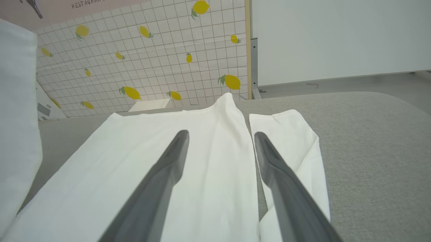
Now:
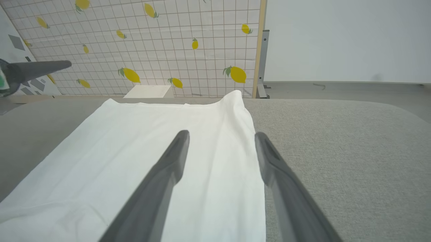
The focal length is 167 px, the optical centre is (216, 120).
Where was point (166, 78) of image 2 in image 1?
[164, 92]
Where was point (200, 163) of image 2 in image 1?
[198, 158]
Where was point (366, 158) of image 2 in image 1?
[349, 139]
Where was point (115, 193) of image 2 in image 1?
[123, 191]
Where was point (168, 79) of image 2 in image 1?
[167, 93]
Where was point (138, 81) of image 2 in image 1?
[139, 98]
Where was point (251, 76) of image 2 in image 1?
[245, 82]
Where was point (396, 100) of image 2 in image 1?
[389, 90]
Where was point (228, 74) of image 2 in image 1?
[223, 82]
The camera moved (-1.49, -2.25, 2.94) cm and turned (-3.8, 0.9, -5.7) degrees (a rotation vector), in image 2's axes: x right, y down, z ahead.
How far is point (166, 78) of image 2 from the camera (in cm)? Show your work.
Same point in image 1: (164, 92)
Lens distortion: small
With the camera's turn undone = (164, 92) rotated by (3.8, -0.9, 5.7) degrees = (164, 75)
Shift in y = 75 - 78 = -3 px, too small to triangulate
Estimated depth ≈ 92.2 cm
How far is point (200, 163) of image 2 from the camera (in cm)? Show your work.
Same point in image 1: (198, 158)
Lens distortion: small
With the camera's turn undone = (198, 158) rotated by (3.8, -0.9, 5.7) degrees = (192, 145)
Shift in y = 145 - 163 = -18 px
Pixels from centre = 145 - 120 = 25 px
Depth = (focal length * move down - pixels from centre * move ahead) / shift = (167 * (-2.25) - 25 * 2.94) / (-18) = (-375.75 - 73.5) / (-18) = -449.25 / (-18) = 25.0 cm
